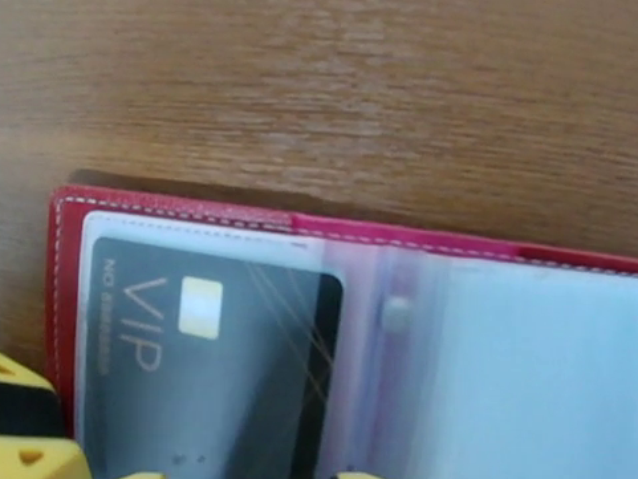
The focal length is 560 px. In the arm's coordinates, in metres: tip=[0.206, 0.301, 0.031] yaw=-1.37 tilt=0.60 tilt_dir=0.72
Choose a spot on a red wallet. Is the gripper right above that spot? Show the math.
Red wallet: at (540, 288)
Spot straight below the gripper: (308, 442)
Gap right in the image ≈ 0.044 m
Gap up in the image ≈ 0.033 m
Image right, in the arm's axes = (cos(yaw), sin(yaw)) = (cos(-1.37), sin(-1.37)) = (0.199, -0.980)
Image up, in the arm's axes = (-sin(yaw), cos(yaw)) = (0.980, 0.199)
Move = gap right · image right + gap up · image up = 0.044 · (0.199, -0.980) + 0.033 · (0.980, 0.199) = (0.041, -0.037) m
New position = tip + move = (0.206, 0.301) + (0.041, -0.037) = (0.247, 0.264) m
Length of the move = √(0.041² + (-0.037)²) = 0.055 m
Lined up (within 0.02 m)? 0.055 ≥ 0.02, so no
